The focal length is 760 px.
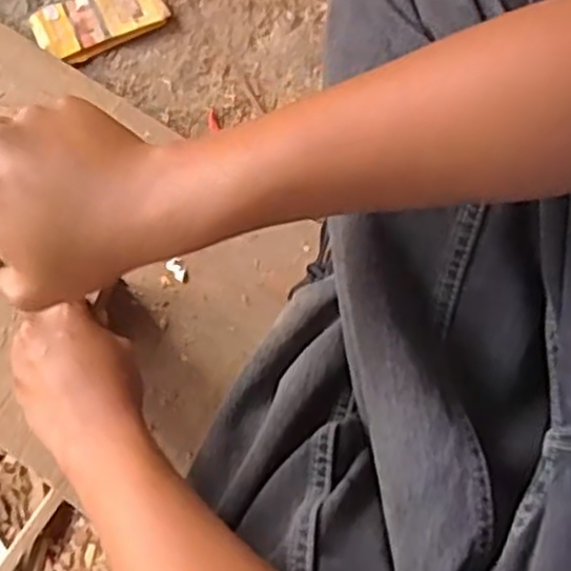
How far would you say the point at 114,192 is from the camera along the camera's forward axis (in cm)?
33.8

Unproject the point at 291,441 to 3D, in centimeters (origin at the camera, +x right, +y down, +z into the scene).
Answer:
(0.1, 9.0, 47.9)

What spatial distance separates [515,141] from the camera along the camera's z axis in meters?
0.34

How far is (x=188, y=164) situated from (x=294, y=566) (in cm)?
20.4

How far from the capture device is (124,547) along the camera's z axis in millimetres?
374

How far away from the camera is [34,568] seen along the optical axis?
1.912 feet

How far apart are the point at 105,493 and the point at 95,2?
1.532 ft

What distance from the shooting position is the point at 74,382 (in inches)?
18.22

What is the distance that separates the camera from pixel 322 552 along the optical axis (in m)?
0.41

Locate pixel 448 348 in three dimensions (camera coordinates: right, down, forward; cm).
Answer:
(8.6, 3.2, 43.9)

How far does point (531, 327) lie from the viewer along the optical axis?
1.444 ft

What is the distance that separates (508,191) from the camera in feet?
1.15

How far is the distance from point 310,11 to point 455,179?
428 mm

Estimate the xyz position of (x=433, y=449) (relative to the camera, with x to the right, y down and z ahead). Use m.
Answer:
(0.071, 0.078, 0.407)

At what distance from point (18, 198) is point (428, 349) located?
0.23 metres

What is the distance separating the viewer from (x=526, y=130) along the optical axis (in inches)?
13.12
